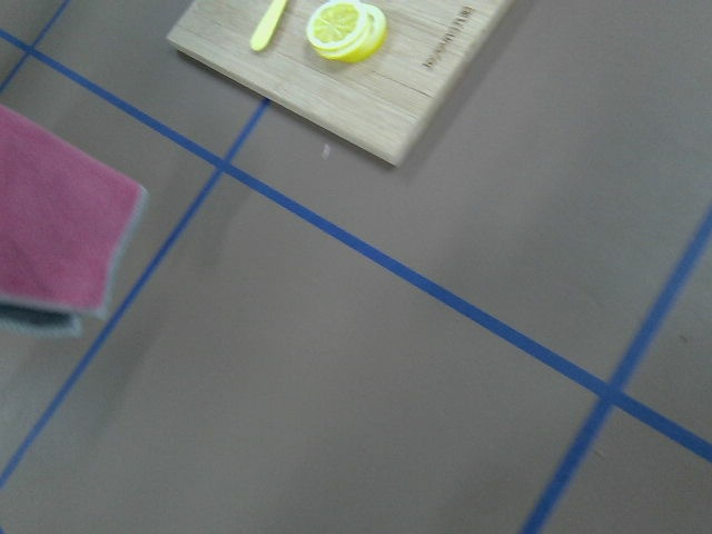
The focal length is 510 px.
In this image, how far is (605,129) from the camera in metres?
0.400

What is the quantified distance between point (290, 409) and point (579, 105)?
1.102 ft

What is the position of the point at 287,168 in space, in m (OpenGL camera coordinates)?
(-0.066, 0.092, -0.486)

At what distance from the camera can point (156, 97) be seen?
577 mm

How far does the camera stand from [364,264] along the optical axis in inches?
16.92

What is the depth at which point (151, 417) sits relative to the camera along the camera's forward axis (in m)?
0.449

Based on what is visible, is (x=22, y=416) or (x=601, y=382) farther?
(x=22, y=416)

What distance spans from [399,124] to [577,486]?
308 millimetres

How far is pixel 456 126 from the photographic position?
0.442m

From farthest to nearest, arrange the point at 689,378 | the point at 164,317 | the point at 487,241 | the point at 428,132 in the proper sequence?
the point at 164,317 → the point at 428,132 → the point at 487,241 → the point at 689,378

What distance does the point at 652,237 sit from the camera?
1.195ft

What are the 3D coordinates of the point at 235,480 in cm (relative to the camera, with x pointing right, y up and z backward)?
(-9.7, -17.0, -40.7)

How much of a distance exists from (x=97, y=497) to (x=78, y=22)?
0.584 metres

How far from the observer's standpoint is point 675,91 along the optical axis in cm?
39.1

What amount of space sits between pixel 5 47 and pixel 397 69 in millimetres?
593

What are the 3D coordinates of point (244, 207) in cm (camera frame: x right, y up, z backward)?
(-10.8, 5.5, -48.9)

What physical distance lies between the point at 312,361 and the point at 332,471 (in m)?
0.085

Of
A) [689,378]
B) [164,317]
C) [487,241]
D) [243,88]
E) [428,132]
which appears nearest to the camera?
[689,378]

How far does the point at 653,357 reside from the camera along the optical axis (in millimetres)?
341

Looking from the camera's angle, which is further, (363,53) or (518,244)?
(363,53)

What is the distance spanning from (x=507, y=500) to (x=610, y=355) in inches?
4.70

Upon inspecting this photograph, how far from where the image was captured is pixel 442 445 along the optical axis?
14.42 inches

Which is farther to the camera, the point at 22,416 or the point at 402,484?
the point at 22,416
